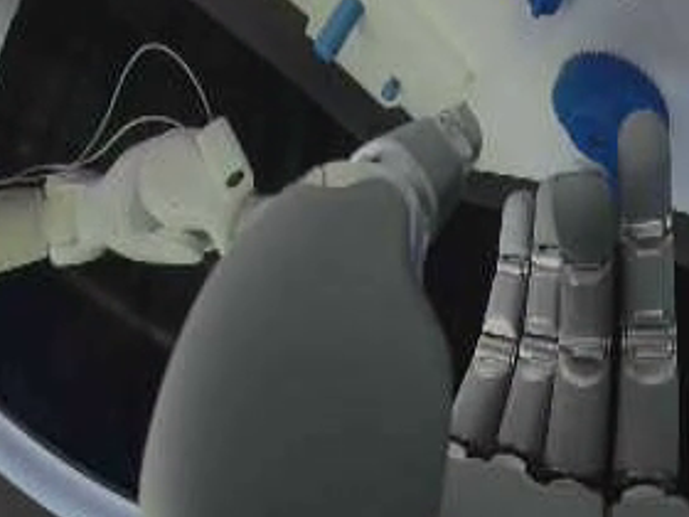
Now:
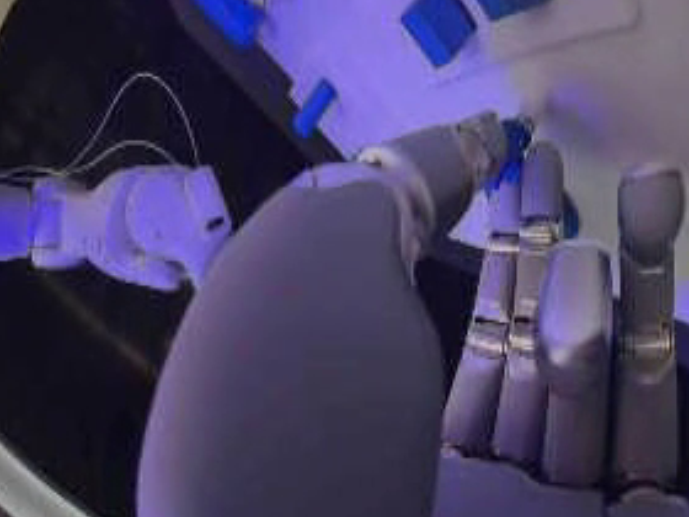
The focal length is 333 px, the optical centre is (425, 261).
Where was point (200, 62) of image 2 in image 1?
[206, 28]
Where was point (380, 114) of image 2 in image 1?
[414, 23]
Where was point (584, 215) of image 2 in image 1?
[675, 107]
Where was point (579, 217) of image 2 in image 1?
[669, 111]
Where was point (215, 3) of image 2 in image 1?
out of view
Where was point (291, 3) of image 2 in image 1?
out of view
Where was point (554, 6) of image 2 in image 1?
out of view
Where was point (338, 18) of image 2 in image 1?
out of view
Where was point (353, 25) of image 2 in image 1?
out of view
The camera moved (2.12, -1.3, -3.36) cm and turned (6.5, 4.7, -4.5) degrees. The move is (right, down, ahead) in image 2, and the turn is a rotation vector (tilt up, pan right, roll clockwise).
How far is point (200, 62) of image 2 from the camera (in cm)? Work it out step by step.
Match in image 1: (206, 28)
Lens distortion: too large to triangulate
Estimated depth ~ 52.3 cm
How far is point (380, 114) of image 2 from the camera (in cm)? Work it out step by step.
Match in image 1: (414, 23)
Lens distortion: too large to triangulate
Estimated depth ~ 24.2 cm
